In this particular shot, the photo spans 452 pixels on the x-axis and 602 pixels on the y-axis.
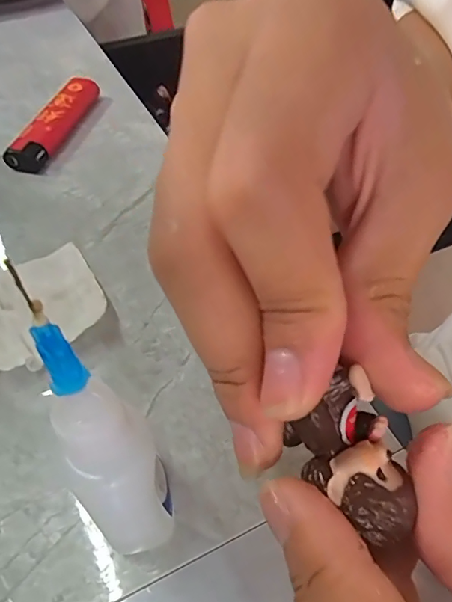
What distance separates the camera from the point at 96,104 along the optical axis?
311 mm

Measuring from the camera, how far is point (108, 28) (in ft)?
2.90

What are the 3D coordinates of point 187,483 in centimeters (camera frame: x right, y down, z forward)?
(-1.3, 6.2, 14.9)

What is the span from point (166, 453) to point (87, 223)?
128 millimetres

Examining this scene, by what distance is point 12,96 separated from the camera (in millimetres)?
320

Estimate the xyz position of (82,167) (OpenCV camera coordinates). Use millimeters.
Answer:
(-74, -65, 268)

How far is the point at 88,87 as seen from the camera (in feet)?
1.01

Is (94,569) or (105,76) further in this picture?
(105,76)

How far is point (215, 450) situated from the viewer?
0.16 metres

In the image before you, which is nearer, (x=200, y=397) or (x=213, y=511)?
(x=213, y=511)

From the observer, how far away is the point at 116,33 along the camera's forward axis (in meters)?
0.91

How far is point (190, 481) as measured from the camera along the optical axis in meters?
0.15

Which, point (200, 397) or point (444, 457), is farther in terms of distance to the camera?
point (200, 397)

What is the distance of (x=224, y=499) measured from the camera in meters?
0.14

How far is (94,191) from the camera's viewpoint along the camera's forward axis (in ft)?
0.84

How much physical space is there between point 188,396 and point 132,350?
1.25 inches

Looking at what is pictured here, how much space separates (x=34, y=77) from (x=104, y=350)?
228 mm

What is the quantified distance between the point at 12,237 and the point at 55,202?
29 mm

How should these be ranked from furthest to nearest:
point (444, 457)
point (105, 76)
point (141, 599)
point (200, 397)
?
point (105, 76) → point (200, 397) → point (141, 599) → point (444, 457)

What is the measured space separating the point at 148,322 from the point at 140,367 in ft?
0.07

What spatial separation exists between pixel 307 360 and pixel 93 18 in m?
0.91

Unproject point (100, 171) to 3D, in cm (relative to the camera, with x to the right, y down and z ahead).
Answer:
(-6.4, -6.3, 26.5)

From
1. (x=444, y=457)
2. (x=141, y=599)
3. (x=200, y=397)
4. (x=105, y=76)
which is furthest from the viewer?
(x=105, y=76)
